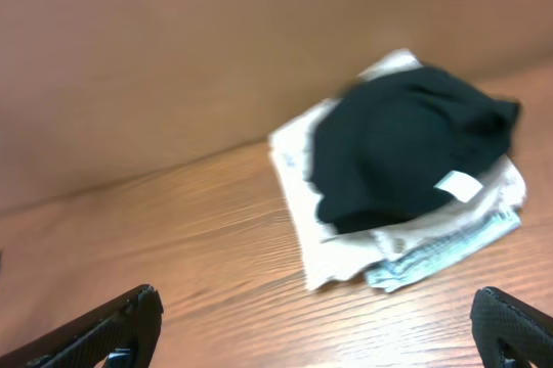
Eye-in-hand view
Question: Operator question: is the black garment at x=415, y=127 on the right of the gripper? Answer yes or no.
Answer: yes

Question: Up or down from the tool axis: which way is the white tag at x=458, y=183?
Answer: down

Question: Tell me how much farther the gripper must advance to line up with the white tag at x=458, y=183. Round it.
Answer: 23 cm

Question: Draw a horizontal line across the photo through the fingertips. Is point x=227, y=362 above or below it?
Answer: below

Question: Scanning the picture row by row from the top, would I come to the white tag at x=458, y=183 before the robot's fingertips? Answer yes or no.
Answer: yes

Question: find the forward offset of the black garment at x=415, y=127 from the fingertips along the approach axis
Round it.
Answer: 28 cm

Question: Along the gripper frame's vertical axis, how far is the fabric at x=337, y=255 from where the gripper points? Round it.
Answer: down 18 cm

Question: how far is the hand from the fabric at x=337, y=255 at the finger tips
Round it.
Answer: 32 cm

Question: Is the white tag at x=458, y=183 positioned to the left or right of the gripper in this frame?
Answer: right

